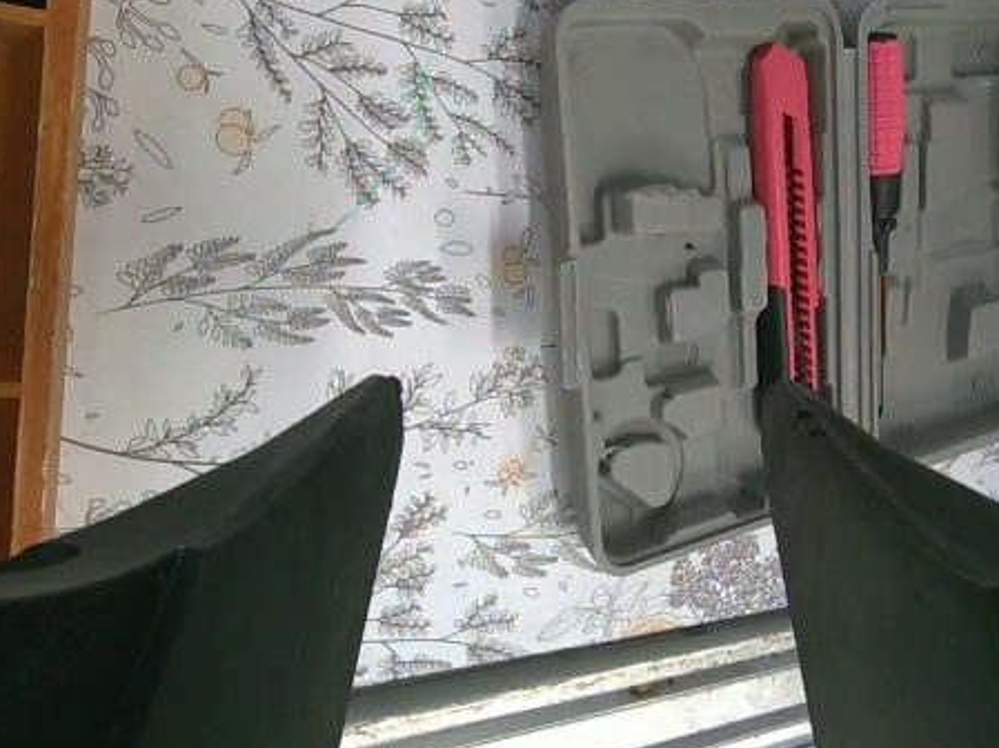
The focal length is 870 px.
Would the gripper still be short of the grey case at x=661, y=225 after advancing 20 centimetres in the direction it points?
Nope

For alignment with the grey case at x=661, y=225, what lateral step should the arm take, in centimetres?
I'd say 2.6 centimetres to the right.

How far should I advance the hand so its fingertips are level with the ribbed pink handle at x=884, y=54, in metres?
Estimated 0.205 metres.

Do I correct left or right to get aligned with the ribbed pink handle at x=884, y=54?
Easy: right.

